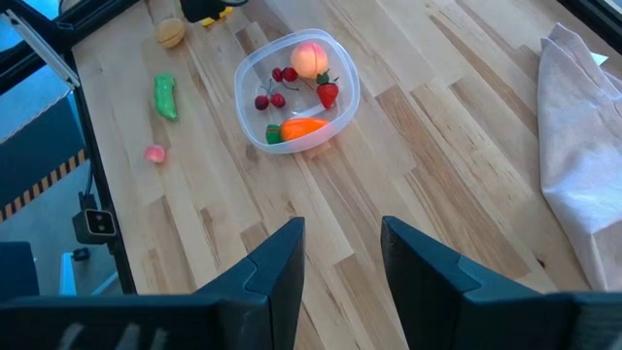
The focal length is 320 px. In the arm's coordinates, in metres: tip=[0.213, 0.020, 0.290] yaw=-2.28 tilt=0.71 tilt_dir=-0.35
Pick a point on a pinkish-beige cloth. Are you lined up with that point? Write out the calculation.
Pinkish-beige cloth: pixel (579, 96)
Where the gripper would land if it went straight down: (395, 262)
Offset right in the picture ≈ 0.229 m
Offset up in the picture ≈ 0.190 m
Picture right, in the arm's axes = (cos(yaw), sin(yaw)) = (cos(-2.28), sin(-2.28)) = (-0.651, -0.759)
Picture up, in the arm's axes = (-sin(yaw), cos(yaw)) = (0.759, -0.651)
Move = offset right × picture right + offset up × picture up = 0.229 × (-0.651, -0.759) + 0.190 × (0.759, -0.651) = (-0.005, -0.298) m
Goal = tip + move = (0.213, 0.020) + (-0.005, -0.298) = (0.208, -0.278) m
Length of the move = √((-0.005)² + (-0.298)²) = 0.298 m
Lined up (within 0.02 m)? 0.298 ≥ 0.02, so no
